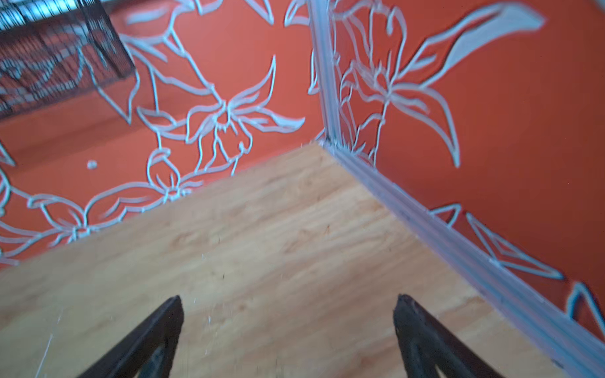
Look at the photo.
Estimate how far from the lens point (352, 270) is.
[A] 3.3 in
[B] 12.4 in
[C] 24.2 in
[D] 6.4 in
[B] 12.4 in
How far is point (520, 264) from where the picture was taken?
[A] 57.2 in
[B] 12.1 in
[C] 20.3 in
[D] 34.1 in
[B] 12.1 in
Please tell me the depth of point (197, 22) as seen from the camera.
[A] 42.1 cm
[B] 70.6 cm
[A] 42.1 cm
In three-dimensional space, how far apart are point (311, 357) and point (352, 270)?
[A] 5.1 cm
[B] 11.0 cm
[B] 11.0 cm
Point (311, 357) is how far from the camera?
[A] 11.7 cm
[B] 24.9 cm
[B] 24.9 cm
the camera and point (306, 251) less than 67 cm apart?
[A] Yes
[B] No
[A] Yes
